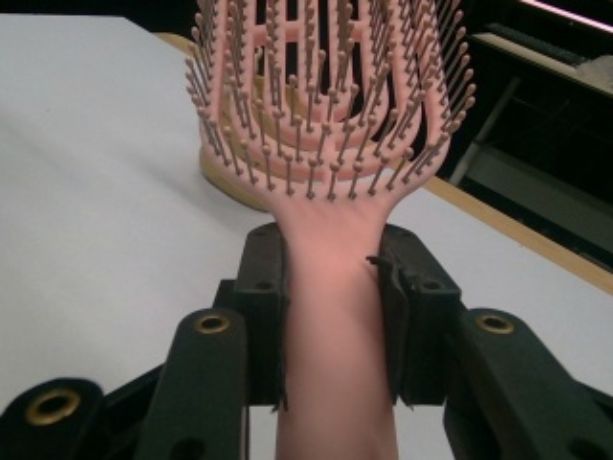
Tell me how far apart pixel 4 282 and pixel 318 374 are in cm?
19.5

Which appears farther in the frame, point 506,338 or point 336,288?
point 336,288

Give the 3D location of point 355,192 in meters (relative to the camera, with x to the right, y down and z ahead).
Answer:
(0.011, -0.009, 0.096)

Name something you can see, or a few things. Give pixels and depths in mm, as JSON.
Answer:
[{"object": "pink hairbrush", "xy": [322, 123], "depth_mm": 94}]

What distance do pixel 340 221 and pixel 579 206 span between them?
1.820m

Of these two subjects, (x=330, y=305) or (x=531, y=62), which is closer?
(x=330, y=305)

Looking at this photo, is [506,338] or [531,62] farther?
[531,62]

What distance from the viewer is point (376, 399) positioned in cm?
8.1

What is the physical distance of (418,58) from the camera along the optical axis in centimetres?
10.1

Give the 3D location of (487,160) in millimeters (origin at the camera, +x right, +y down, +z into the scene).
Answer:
(731, -283, 1706)

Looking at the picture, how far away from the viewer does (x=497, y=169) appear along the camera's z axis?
170.0 cm

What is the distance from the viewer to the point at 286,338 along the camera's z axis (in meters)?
0.085

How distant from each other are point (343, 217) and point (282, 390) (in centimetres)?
3.9

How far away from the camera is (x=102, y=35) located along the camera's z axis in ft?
1.676

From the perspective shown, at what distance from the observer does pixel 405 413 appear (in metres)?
0.218

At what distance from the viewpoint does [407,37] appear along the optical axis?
102 millimetres

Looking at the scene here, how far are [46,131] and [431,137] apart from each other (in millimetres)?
320

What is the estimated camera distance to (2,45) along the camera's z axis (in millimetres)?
403
